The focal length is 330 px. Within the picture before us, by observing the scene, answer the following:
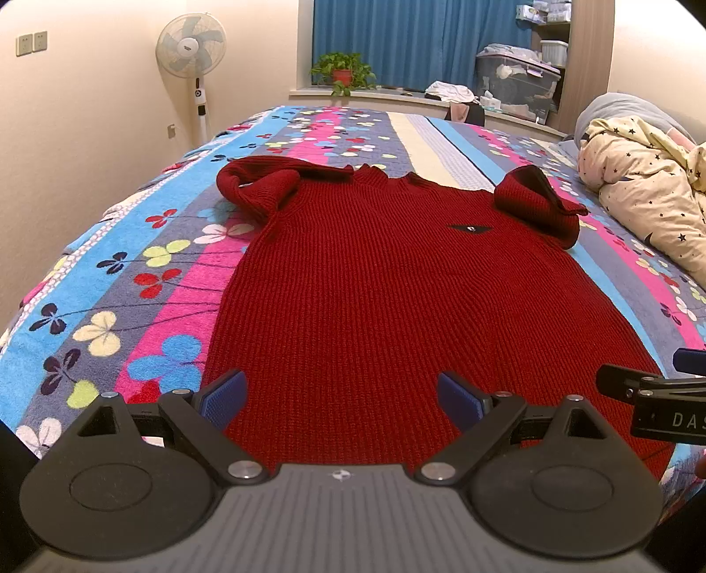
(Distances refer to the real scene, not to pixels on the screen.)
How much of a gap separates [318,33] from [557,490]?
292.1 centimetres

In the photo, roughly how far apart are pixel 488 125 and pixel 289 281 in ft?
7.073

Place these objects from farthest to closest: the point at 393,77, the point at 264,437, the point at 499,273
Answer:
1. the point at 393,77
2. the point at 499,273
3. the point at 264,437

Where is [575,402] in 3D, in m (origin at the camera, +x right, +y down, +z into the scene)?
(0.070, 0.032, 0.077)

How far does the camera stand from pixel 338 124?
110.1 cm

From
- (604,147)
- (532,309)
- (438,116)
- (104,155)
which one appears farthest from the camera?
(438,116)

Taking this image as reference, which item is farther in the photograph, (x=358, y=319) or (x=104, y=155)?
(x=104, y=155)

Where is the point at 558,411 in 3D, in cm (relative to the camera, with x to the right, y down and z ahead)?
(6.2, 3.4, 7.5)

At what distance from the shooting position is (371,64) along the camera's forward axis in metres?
2.175

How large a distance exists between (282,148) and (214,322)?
667 mm

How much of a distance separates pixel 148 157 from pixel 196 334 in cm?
186.5

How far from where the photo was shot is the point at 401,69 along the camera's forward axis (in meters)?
2.175

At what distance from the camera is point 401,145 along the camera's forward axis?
92.1cm

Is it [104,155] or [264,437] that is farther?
[104,155]

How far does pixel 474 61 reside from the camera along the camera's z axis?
201.5cm

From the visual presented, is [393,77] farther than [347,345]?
Yes

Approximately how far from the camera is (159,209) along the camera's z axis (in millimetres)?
496

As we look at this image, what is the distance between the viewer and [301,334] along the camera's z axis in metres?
0.282

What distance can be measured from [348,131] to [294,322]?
934 mm

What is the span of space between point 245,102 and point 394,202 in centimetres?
187.7

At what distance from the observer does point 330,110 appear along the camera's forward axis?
139.2 centimetres

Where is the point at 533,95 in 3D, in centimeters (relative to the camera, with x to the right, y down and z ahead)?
(134.1, -141.2, 171.0)

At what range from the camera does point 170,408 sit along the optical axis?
0.077 metres
